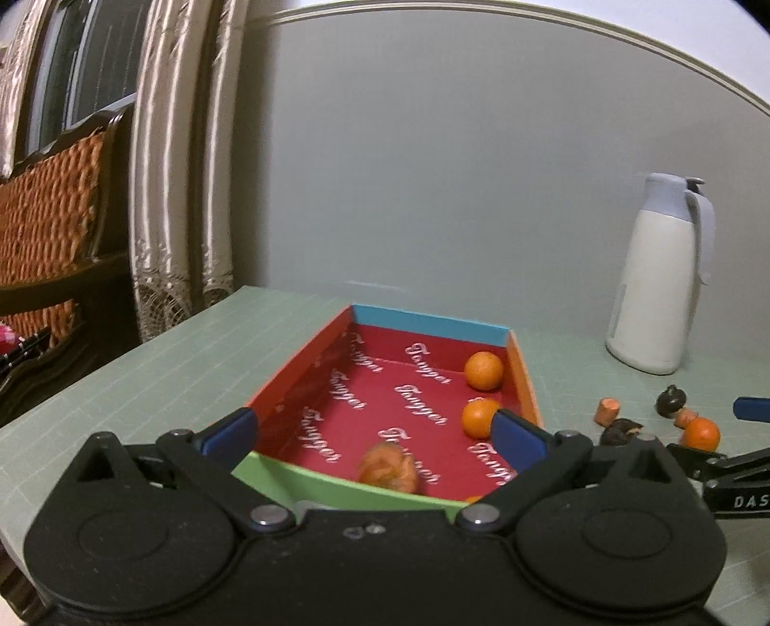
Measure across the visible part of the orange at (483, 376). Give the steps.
Physical span: about 3.7 cm
Edge pixels: (483, 351), (483, 391)
Span in pixels = 391 - 351 = 40 px
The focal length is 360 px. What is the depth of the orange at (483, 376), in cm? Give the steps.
Distance from the camera = focal length * physical span / span in pixels = 360 * 3.7 / 40 = 33.3 cm
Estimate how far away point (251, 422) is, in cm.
12.2
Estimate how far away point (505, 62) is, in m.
0.429
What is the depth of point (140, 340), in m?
0.595
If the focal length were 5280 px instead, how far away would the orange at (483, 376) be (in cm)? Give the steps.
Distance from the camera = focal length * physical span / span in pixels = 5280 * 3.7 / 40 = 488.4 cm
